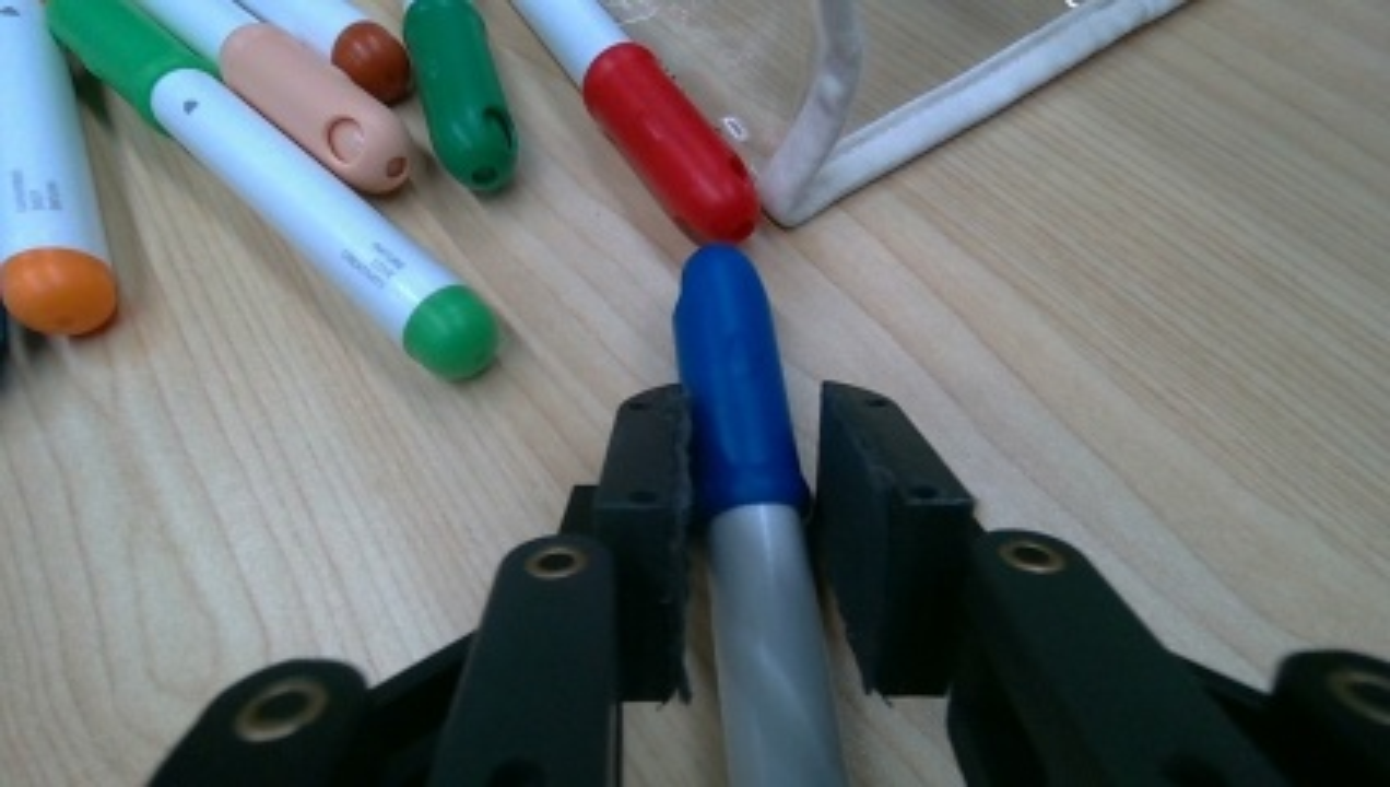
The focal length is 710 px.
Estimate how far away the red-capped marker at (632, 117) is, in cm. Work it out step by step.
Actual size: about 1.6 cm
Opposite edges: (608, 137), (673, 87)
Size in the image = sqrt((673 - 608)^2 + (137 - 87)^2) = 82 px
Depth = focal length * actual size / size in the image = 710 * 1.6 / 82 = 13.9 cm
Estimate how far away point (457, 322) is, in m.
0.115
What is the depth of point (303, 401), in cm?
12.1
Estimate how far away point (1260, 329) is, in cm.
12.6
